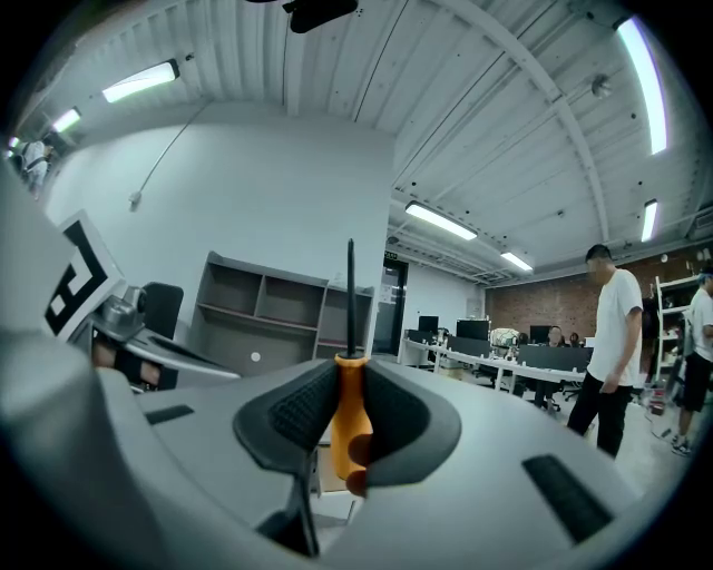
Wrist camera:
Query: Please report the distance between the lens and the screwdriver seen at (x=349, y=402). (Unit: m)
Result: Approximately 0.10 m.
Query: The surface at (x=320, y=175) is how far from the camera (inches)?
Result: Approximately 41 in.
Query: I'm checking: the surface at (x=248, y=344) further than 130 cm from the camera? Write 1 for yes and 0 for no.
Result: 0
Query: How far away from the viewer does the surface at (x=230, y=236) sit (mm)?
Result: Approximately 821 mm.
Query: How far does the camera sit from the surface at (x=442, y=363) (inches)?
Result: Approximately 99 in.
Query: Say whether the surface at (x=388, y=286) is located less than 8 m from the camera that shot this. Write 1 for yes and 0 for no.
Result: 1
